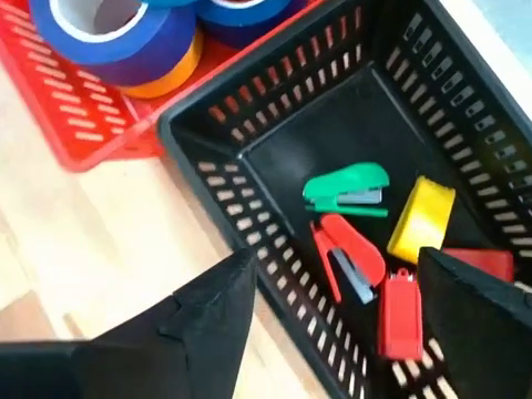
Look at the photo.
### Gripper needs to face the black basket at x=479, y=166. What's the shift across and up/down?
[A] right: 6.5 centimetres, then up: 1.4 centimetres
[B] left: 6.5 centimetres, then up: 1.4 centimetres
A

### find the forward offset of the black basket at x=479, y=166 from the fingertips along the gripper's pointing direction
[A] 20.8 centimetres
[B] 5.6 centimetres
[C] 8.7 centimetres
[D] 13.5 centimetres
B

